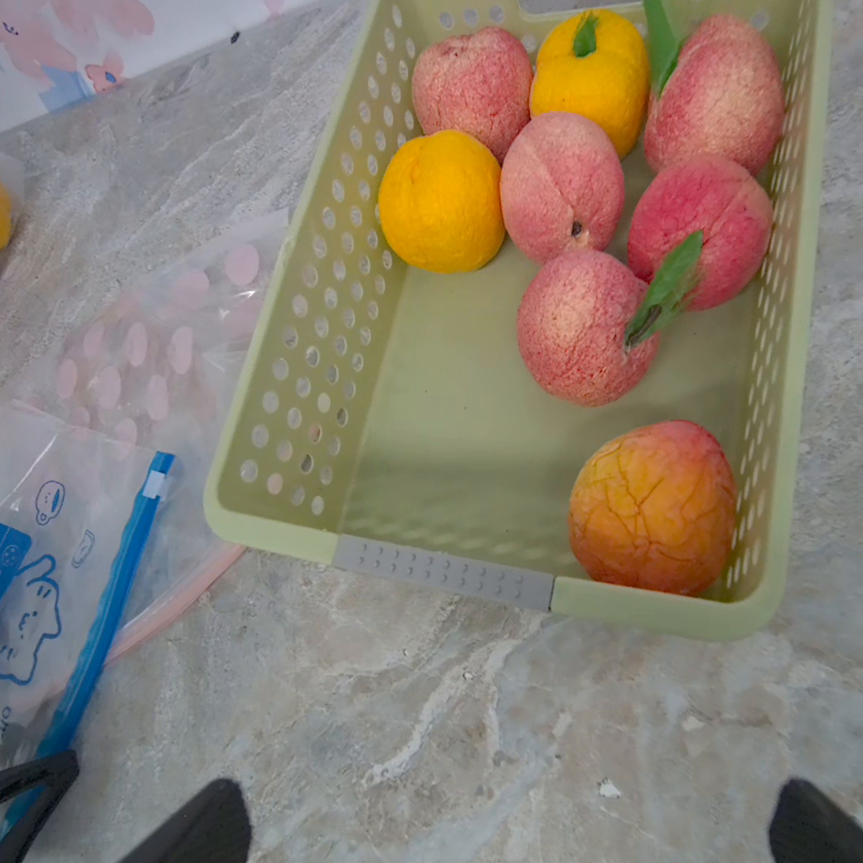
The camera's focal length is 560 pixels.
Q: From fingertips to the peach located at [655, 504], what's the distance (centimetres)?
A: 13.2 cm
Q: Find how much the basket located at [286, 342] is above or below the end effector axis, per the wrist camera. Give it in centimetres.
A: up 3.2 cm
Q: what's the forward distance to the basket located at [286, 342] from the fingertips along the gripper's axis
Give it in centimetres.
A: 19.3 cm
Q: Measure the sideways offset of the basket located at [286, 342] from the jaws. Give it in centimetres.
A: left 10.6 cm
